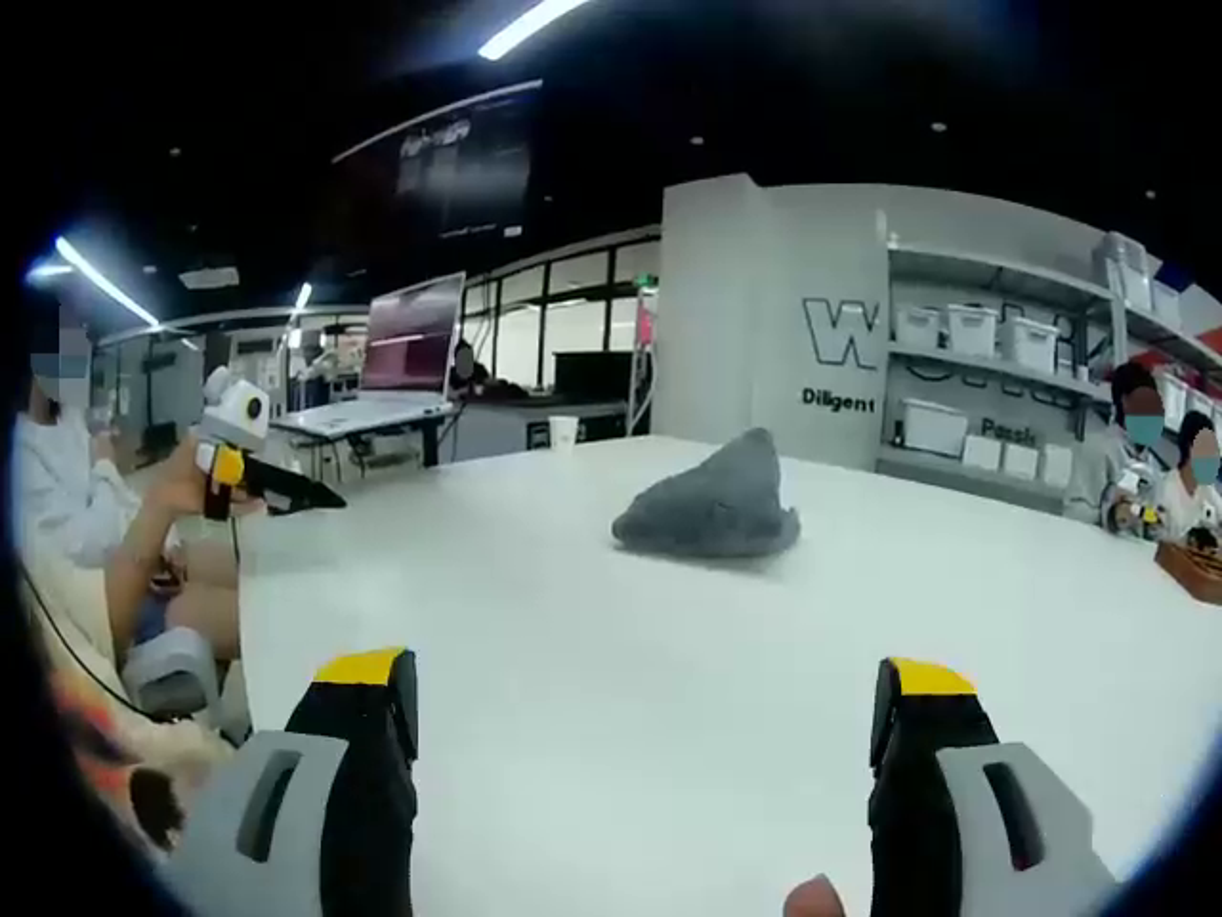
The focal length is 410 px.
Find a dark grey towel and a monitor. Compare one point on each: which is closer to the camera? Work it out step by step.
Dark grey towel: at (715, 511), depth ≈ 40.0 cm
Monitor: at (413, 323), depth ≈ 66.8 cm
Compare the depths: 40.0 < 66.8
Closer to the camera: dark grey towel
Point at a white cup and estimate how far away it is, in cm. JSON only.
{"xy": [562, 425], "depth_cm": 92.9}
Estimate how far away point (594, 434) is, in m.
2.864
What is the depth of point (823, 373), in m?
2.419
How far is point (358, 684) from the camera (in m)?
0.074
